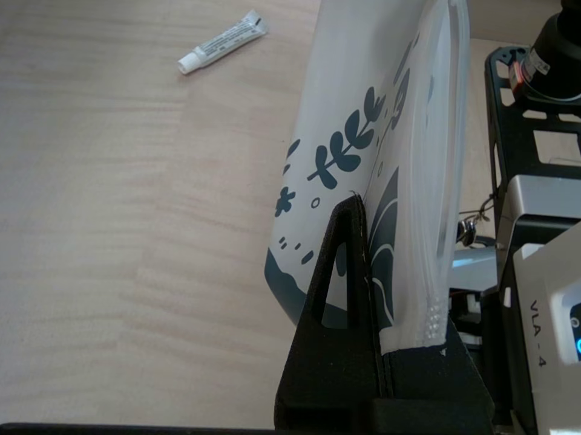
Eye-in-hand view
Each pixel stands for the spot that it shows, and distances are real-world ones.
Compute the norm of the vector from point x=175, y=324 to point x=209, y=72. ~7.0 in
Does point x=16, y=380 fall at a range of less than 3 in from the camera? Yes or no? No
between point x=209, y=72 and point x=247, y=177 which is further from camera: Point x=209, y=72
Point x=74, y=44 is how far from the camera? ~11.6 in
